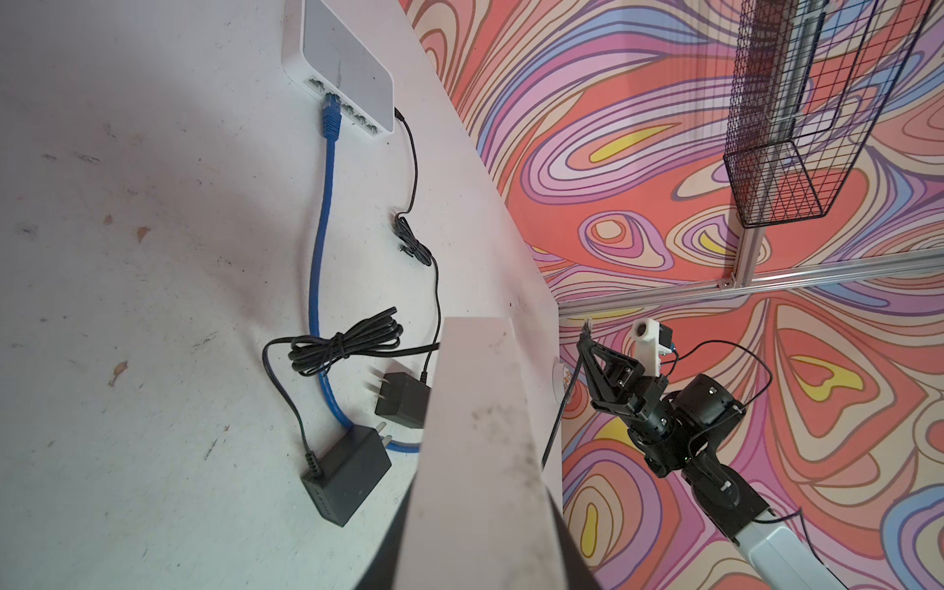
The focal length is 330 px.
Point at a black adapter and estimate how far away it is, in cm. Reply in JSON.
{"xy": [355, 463], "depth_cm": 23.1}
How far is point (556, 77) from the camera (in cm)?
51.6
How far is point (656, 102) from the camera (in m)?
0.532
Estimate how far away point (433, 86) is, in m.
0.469
